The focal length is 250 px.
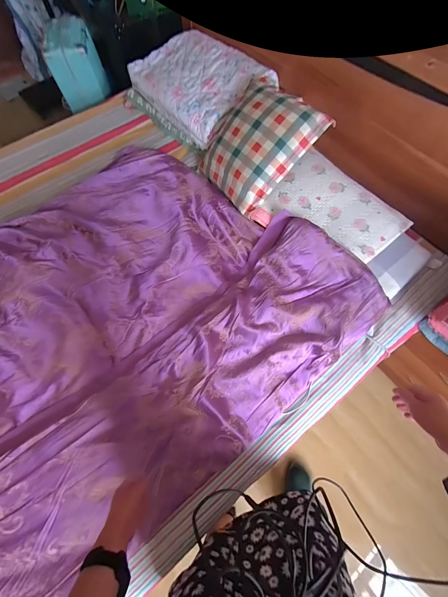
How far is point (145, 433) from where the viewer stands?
0.739 metres

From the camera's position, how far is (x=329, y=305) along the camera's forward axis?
797 millimetres

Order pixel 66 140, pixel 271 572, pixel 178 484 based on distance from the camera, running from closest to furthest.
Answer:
pixel 271 572 → pixel 178 484 → pixel 66 140

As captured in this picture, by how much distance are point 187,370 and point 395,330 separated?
0.726 m

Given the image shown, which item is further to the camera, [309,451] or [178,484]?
[309,451]

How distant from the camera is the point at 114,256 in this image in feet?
3.157

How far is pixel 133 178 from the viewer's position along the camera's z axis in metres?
1.108

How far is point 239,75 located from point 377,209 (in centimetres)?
84.3

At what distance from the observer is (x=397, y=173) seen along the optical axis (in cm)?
102.5

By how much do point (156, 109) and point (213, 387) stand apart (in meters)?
1.349

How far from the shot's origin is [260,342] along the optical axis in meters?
0.822

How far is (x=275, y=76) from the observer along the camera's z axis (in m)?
1.131

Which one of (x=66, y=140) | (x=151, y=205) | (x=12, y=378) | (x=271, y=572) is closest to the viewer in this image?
(x=271, y=572)

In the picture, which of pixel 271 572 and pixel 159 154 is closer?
pixel 271 572

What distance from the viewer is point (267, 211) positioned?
949mm

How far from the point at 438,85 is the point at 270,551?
1.350 metres

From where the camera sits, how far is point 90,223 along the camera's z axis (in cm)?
99.2

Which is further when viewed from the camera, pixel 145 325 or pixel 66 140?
pixel 66 140

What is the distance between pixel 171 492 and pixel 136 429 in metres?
0.194

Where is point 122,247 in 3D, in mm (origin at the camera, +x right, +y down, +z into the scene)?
(-392, -199, 971)

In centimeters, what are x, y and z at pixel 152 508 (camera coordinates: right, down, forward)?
(-19.3, 56.7, 67.7)

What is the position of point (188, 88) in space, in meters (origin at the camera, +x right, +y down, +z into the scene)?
(-0.159, -0.941, 1.123)

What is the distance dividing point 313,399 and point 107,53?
2377 millimetres
